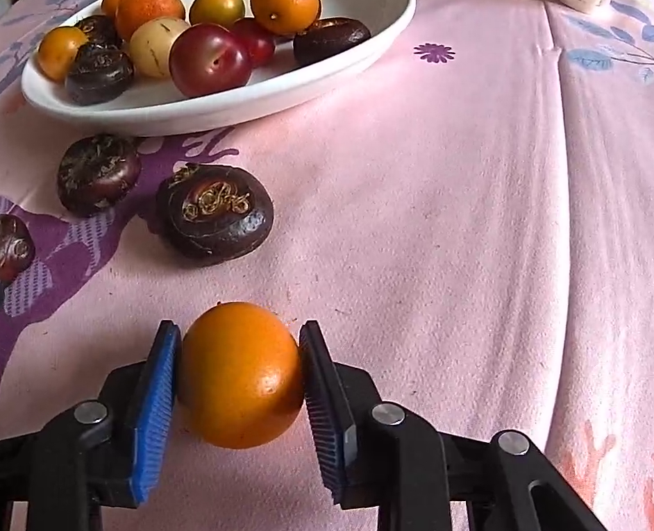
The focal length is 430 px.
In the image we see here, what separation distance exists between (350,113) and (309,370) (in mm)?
145

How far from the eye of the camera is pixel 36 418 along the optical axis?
0.395ft

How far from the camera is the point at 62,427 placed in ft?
0.210

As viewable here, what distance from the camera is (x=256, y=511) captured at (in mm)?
106

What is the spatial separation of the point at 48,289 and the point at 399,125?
0.177m

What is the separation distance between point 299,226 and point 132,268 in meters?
0.069

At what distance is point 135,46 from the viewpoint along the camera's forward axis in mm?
204

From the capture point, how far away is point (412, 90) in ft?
0.695

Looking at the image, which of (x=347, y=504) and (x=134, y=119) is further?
(x=134, y=119)

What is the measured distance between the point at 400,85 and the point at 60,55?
20.6 centimetres

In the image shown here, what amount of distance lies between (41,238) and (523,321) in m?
0.207

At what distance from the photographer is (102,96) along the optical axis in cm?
20.3

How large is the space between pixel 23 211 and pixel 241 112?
128 millimetres

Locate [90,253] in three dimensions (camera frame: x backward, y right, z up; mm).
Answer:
(-163, -100, 4)

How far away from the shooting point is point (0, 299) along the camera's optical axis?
5.13 inches

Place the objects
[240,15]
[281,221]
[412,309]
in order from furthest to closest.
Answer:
[240,15] → [281,221] → [412,309]

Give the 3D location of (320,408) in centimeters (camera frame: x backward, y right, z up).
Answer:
(-9.0, -0.1, -3.1)

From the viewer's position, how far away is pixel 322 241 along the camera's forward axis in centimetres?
16.1

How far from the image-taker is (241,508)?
0.348 ft

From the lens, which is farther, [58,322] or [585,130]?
[585,130]

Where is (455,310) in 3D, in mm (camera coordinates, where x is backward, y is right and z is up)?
(-139, 44, -15)

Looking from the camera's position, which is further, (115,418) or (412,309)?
(412,309)

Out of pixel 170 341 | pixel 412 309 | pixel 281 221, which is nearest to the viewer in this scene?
pixel 170 341
